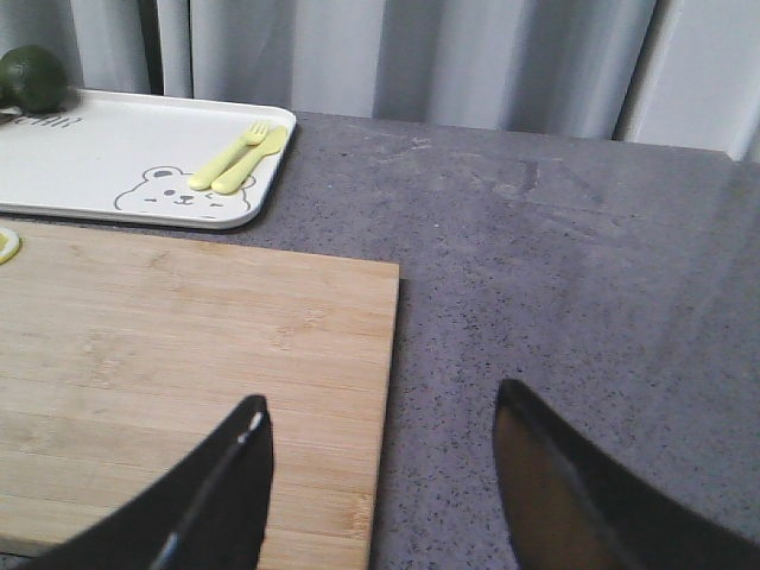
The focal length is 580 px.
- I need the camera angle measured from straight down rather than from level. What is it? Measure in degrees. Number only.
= 53
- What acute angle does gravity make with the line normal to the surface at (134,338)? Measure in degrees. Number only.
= 0
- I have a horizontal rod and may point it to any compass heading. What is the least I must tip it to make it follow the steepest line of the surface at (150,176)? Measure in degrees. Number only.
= 1
